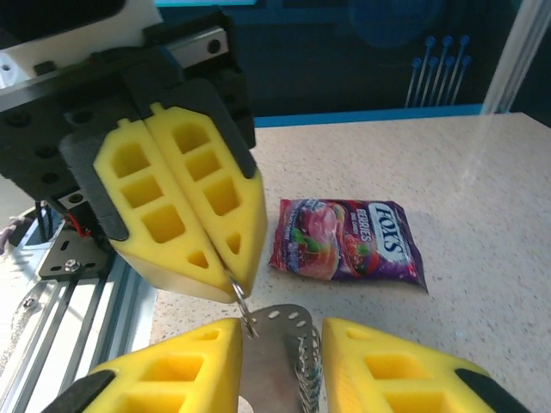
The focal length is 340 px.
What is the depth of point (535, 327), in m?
0.310
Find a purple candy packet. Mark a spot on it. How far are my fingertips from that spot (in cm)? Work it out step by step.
Where the fingertips would meet: at (281, 335), depth ≈ 9.3 cm
Purple candy packet: at (328, 238), depth ≈ 37.1 cm
Forward = object depth - fingertip depth = 37.1 - 9.3 = 27.8 cm
Right of the fingertips ≈ 5.5 cm
Down from the fingertips ≈ -0.3 cm
Total distance = √(forward² + right² + down²) = √(27.8² + 5.5² + (-0.3)²) = 28.3 cm
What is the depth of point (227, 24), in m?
0.136
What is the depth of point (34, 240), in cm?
40.5
